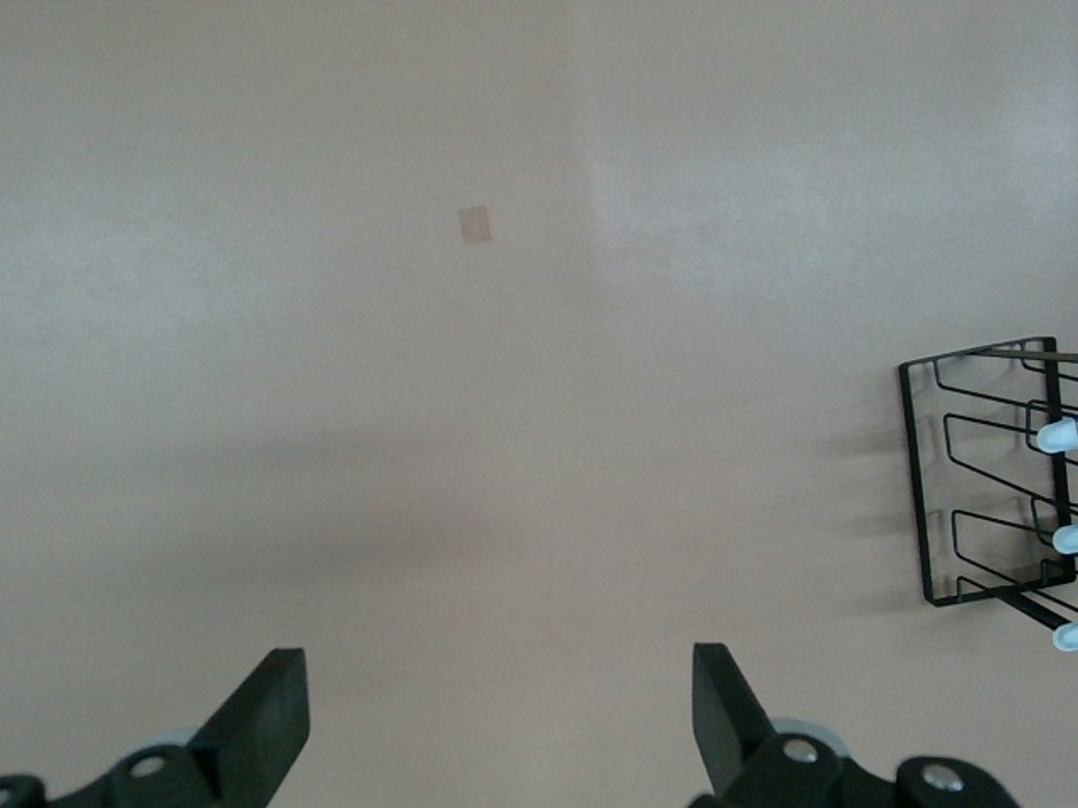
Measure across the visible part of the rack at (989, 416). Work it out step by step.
Physical size: about 22.9 cm
Edges: (987, 345), (987, 598)
Size in pixels = 598 - 345 = 253 px
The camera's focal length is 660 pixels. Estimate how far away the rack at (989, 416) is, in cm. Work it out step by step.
Distance from the camera = focal length * physical size / size in pixels = 660 * 22.9 / 253 = 59.7 cm
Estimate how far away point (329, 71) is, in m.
0.529
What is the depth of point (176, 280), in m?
0.550
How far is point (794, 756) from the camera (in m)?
0.102
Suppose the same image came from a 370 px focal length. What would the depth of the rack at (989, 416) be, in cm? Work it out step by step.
Distance from the camera = focal length * physical size / size in pixels = 370 * 22.9 / 253 = 33.5 cm
